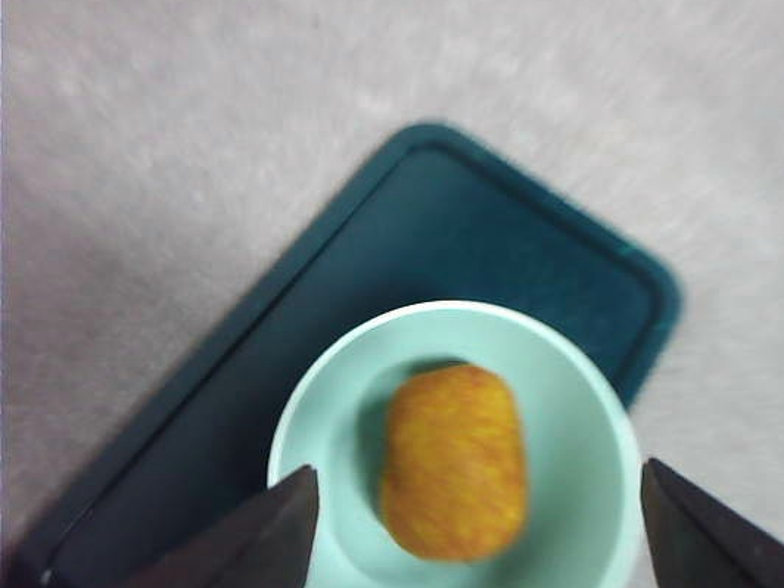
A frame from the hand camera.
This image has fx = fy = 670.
Estimate the left/right move needed to align the gripper with the teal-green bowl at pixel <584, 554>.
a: left by 3.4 centimetres
b: right by 3.4 centimetres
b
Estimate the left/right move needed to align the gripper with the orange-brown fruit at pixel <453, 463>. [centimeters]
left by 1.1 centimetres
Wrist camera view: which way, up or down, to aim the gripper at the teal-green bowl at pixel <584, 554>?
a: up
b: down
b
Forward gap along the gripper's axis between gripper tips and the teal-green bowl at pixel <584, 554>?
a: 38.5 centimetres
b: 17.9 centimetres
c: 8.3 centimetres
d: 3.9 centimetres
c
How far to go forward till I'm level with the orange-brown fruit at pixel <453, 463>?
a: 9.4 centimetres
b: 18.9 centimetres
a
